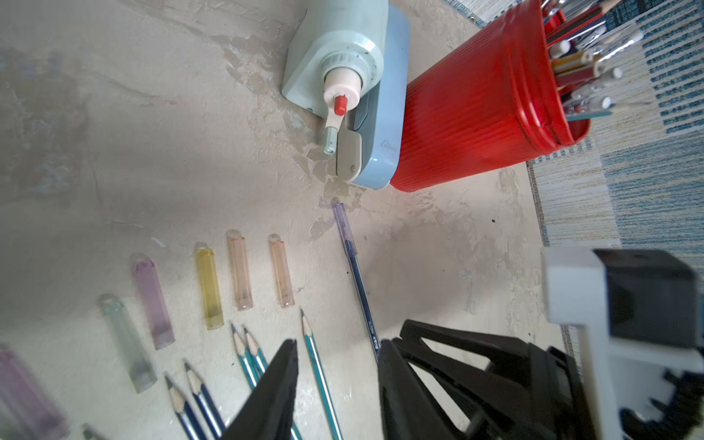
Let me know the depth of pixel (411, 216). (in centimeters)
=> About 28.7 centimeters from the camera.
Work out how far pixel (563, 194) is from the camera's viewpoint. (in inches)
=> I'd say 21.2 inches.
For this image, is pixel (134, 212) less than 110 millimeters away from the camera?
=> No
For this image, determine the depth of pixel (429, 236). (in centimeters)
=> Approximately 30.0 centimeters.
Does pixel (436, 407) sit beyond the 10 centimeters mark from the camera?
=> No
